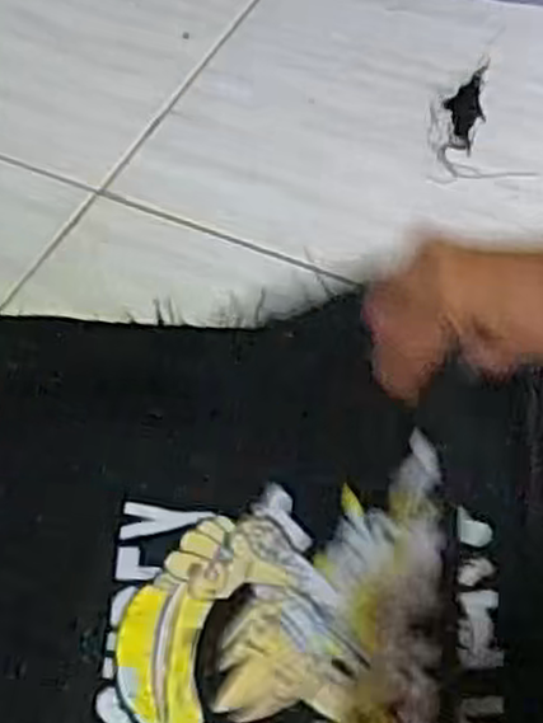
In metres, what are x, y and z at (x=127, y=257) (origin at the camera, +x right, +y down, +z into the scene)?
(-0.110, -0.082, 0.792)

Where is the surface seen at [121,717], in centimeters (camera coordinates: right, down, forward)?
(-8.2, 19.9, 58.8)

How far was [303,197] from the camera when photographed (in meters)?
0.804

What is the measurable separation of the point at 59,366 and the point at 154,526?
16.1cm

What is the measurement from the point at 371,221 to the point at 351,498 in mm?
261

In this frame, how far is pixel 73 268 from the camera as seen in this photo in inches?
31.15

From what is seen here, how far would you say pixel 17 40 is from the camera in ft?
3.101

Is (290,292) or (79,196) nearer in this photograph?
(290,292)

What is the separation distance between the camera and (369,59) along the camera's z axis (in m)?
0.880

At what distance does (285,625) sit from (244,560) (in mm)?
51

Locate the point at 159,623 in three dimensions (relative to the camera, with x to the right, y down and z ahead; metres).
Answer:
(-0.064, 0.155, 0.614)

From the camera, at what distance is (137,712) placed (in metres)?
0.589

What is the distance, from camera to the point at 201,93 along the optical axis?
892 millimetres

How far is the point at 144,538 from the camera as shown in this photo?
2.106ft

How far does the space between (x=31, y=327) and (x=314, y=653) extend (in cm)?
34.0

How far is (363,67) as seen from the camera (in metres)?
0.875

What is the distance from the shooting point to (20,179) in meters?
0.871

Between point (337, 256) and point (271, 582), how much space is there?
0.266 meters

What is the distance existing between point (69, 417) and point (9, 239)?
7.57 inches
